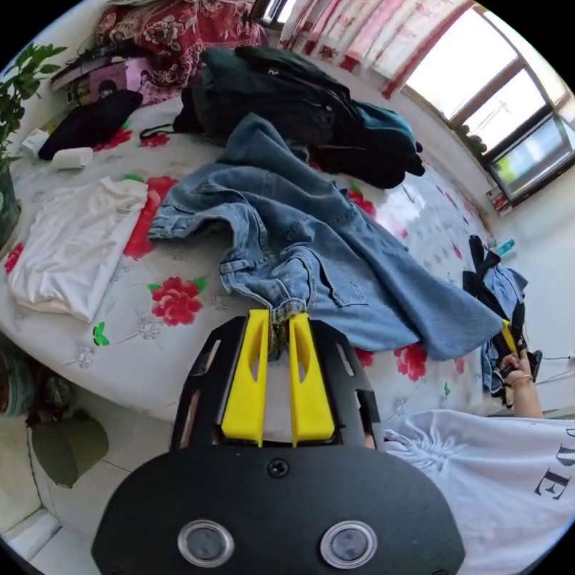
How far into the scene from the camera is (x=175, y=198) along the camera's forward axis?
0.309 m

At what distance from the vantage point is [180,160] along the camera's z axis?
1.212 feet

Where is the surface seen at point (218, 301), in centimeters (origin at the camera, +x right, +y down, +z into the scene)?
(-10.2, 2.0, 28.7)

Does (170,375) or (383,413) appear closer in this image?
(170,375)

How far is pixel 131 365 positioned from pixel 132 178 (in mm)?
364

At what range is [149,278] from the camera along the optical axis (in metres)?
0.261

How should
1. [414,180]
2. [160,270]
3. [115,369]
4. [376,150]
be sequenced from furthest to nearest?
[414,180] → [376,150] → [160,270] → [115,369]

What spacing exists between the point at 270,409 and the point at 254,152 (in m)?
0.439

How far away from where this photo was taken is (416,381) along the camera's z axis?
35.8 centimetres

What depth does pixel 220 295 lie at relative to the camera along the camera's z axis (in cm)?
29.2

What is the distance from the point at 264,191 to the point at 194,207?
126 millimetres

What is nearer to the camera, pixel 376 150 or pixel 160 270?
pixel 160 270

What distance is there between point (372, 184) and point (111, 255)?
0.717m

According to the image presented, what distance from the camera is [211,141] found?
41.7cm

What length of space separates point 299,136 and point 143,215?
1.322ft

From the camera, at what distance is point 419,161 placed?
497 mm

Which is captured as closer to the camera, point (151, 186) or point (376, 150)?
point (151, 186)

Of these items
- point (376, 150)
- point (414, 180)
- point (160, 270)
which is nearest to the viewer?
point (160, 270)

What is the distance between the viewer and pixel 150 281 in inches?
10.22

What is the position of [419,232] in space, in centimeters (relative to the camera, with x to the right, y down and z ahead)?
(45.3, -20.1, 60.9)

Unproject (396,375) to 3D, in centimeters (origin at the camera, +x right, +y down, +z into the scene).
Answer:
(21.9, 16.9, 34.6)

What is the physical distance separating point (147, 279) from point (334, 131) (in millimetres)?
564

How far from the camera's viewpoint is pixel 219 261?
31.3 cm
